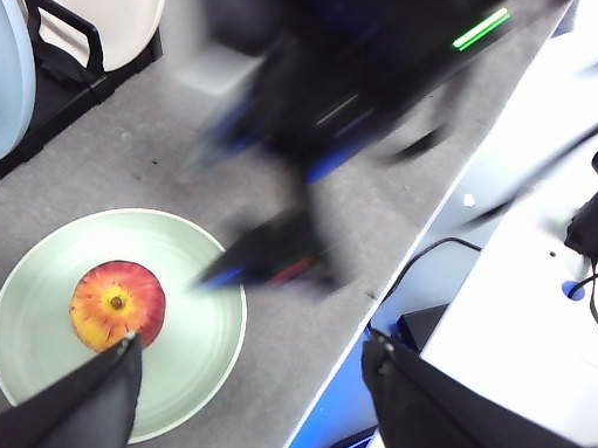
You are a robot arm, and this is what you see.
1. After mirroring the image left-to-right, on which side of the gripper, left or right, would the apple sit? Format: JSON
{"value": "right"}
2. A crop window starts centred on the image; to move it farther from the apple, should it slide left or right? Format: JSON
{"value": "right"}
